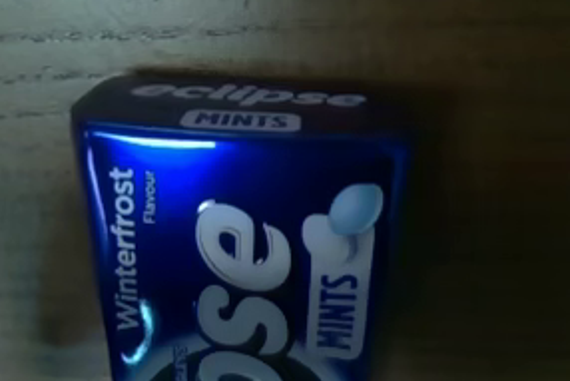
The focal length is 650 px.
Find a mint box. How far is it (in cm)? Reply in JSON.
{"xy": [242, 340], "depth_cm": 7.9}
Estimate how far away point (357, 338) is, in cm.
7.9
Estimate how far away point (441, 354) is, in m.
0.107
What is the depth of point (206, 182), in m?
0.072
